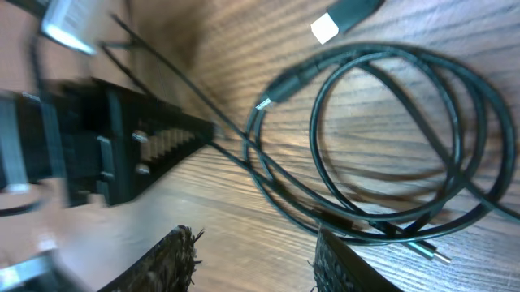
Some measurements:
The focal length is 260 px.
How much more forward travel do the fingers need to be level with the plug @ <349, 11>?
90 mm forward.

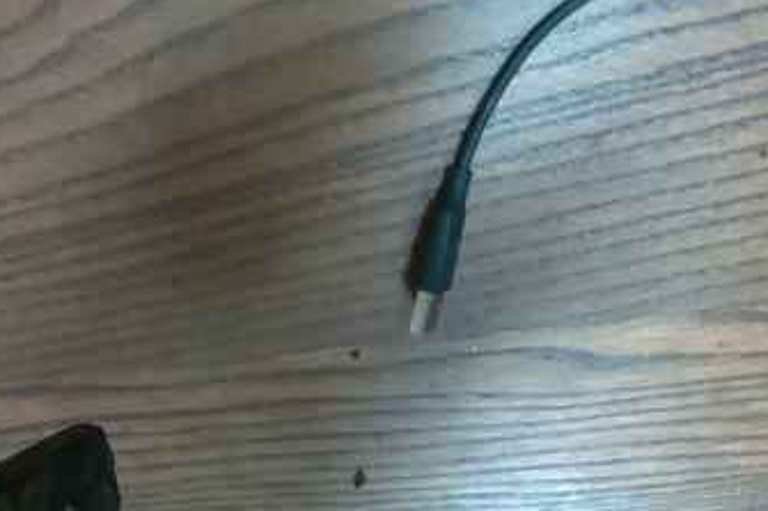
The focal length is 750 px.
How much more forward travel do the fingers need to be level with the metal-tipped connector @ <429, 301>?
123 mm forward.

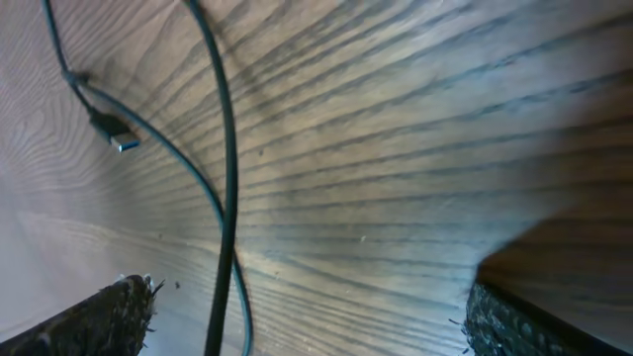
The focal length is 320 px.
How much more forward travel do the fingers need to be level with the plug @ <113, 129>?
125 mm forward.

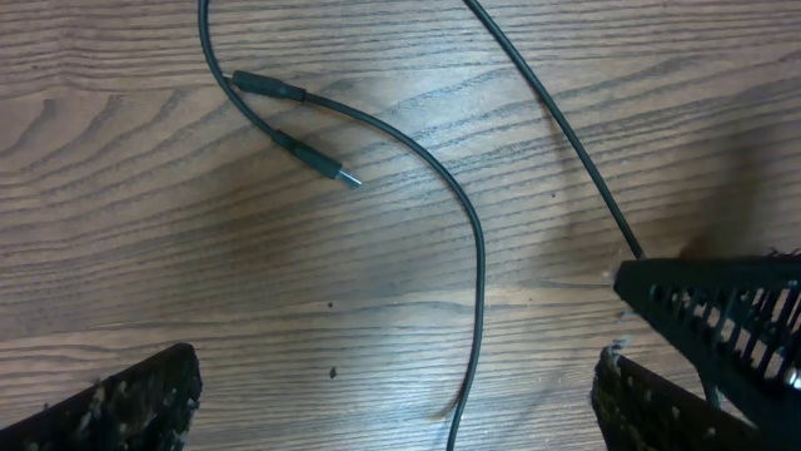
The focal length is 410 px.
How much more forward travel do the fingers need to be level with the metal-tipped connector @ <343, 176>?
135 mm forward.

